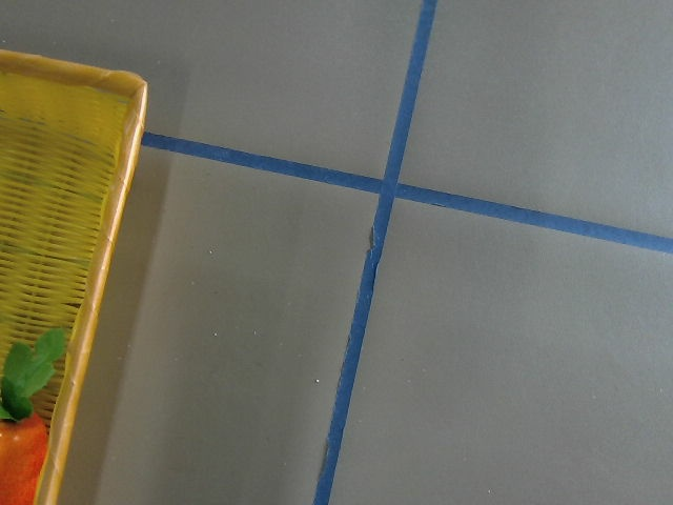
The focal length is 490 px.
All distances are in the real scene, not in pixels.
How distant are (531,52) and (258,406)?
1.025 feet

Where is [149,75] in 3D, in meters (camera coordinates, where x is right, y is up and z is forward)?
(-0.135, 0.126, 0.349)

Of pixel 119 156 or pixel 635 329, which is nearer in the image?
pixel 119 156

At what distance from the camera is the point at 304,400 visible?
0.337 m

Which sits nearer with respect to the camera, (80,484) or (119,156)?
(119,156)

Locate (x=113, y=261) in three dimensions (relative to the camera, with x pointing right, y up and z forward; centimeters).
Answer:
(-15.8, -0.7, 34.2)

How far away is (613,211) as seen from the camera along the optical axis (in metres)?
0.334

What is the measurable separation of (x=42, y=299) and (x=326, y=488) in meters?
0.236

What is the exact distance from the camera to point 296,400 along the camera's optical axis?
13.28 inches

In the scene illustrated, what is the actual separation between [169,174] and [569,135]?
28.1cm

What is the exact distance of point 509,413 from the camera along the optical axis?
0.332m

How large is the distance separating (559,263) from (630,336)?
0.068 metres

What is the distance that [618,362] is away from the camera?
33.1 cm

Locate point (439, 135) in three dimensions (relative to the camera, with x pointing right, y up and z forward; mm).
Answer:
(71, 81, 341)

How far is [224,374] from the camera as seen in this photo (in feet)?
1.112

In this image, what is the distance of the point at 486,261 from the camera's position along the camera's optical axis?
337 millimetres

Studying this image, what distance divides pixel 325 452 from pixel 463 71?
11.13 inches

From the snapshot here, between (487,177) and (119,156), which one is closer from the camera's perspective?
(119,156)

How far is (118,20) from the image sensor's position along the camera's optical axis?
0.351 meters

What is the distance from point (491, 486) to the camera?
33.0 centimetres

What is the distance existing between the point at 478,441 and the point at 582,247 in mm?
151
